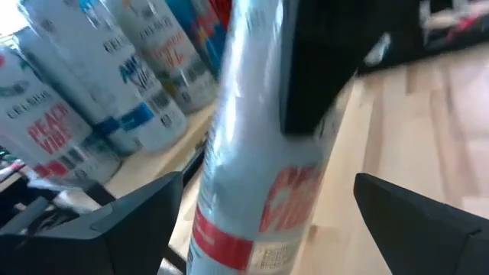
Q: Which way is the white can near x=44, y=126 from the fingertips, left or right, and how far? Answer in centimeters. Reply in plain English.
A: The TCP must translate sideways to align with the white can near x=44, y=126, by 19.7 centimeters left.
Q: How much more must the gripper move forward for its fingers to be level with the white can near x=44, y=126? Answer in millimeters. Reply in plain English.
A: Ignoring sideways offset, the white can near x=44, y=126 is ahead of the fingertips along the gripper's pointing direction by 119 millimeters.
